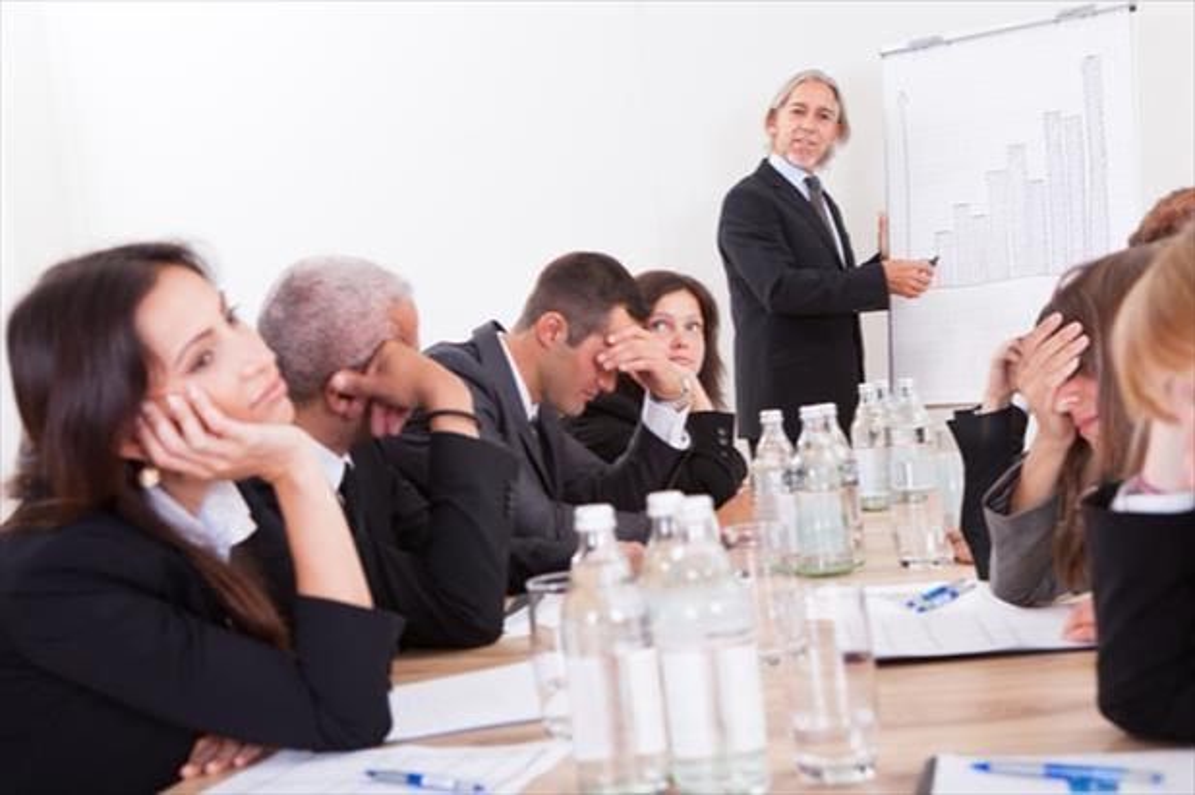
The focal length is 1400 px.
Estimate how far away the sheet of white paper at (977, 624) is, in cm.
154.0
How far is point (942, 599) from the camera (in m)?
1.705
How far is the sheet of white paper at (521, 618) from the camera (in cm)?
127.5
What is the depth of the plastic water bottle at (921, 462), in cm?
218.2
